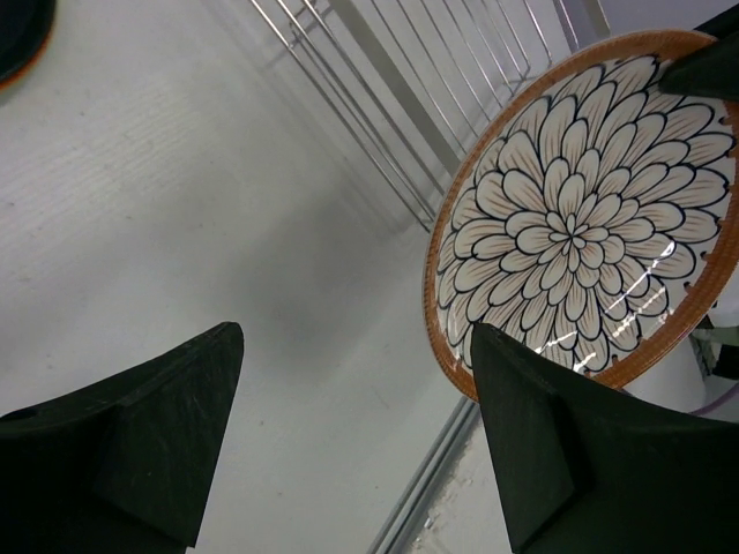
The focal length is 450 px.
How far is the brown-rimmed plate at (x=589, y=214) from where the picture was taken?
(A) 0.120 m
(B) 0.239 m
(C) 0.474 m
B

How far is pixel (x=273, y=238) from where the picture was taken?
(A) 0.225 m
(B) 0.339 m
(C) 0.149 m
B

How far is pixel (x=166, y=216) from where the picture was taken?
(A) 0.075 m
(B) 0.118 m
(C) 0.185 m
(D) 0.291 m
D

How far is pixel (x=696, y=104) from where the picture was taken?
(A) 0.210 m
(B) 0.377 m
A

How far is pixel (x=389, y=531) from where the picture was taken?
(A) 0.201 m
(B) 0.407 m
B

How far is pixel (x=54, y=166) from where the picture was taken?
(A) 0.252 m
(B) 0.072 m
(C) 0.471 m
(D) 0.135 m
A

